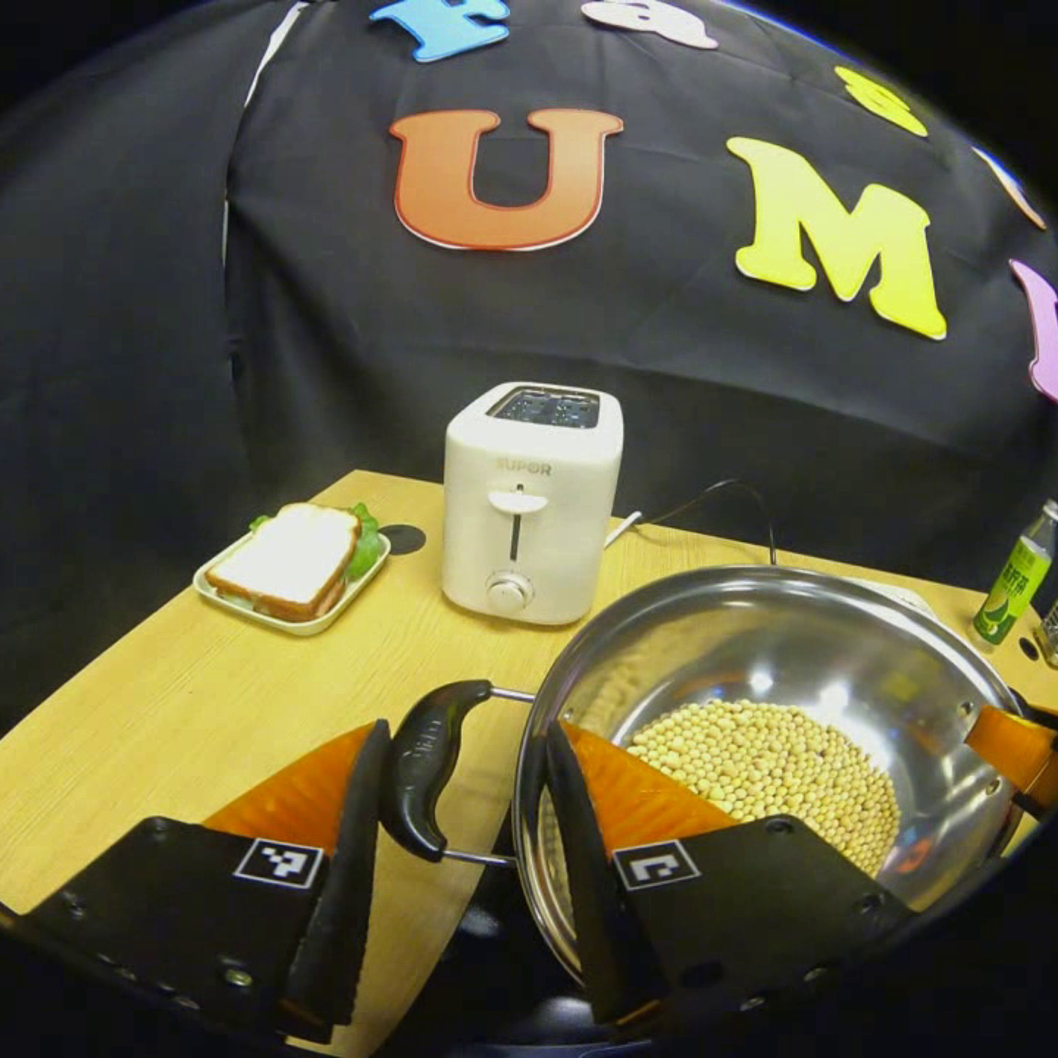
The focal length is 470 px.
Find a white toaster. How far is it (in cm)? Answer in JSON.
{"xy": [535, 438], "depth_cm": 28.1}
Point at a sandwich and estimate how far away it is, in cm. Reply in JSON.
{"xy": [281, 570], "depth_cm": 31.5}
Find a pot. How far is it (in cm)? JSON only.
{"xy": [770, 634], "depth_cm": 22.7}
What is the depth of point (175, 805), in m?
0.170
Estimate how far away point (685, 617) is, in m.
0.220
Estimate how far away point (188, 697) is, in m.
0.241
